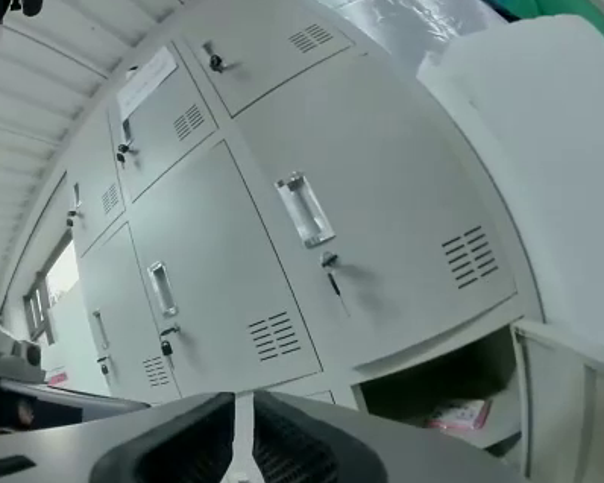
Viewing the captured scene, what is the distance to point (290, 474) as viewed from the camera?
0.06m

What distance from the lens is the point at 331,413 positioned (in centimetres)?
7.6

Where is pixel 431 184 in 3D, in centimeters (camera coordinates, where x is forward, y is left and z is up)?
(30.5, -17.5, 7.8)

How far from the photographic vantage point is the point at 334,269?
0.30 m

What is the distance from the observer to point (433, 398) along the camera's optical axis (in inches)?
18.16

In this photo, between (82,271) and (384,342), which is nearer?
(384,342)

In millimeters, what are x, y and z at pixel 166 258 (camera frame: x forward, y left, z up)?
(383, 254, -28)

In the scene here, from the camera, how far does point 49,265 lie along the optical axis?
175.8 centimetres

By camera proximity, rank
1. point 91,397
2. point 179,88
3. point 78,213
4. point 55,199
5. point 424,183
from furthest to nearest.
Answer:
point 55,199 > point 78,213 > point 179,88 > point 424,183 > point 91,397

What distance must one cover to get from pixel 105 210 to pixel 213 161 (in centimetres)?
35.6

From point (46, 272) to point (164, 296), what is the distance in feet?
10.83

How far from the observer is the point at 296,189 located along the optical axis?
1.079 ft

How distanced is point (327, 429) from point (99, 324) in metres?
0.66

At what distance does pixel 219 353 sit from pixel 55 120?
7.161ft

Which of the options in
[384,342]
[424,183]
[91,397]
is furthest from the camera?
[424,183]

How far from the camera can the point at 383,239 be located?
303mm

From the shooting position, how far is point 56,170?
1.19 m

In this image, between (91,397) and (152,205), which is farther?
(152,205)

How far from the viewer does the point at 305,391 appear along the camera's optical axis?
11.96 inches

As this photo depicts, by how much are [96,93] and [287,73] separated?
178.5cm

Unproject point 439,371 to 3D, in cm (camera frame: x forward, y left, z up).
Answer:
(54.0, -38.5, -32.5)

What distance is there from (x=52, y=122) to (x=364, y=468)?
2.35m

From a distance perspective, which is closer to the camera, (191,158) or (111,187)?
(191,158)
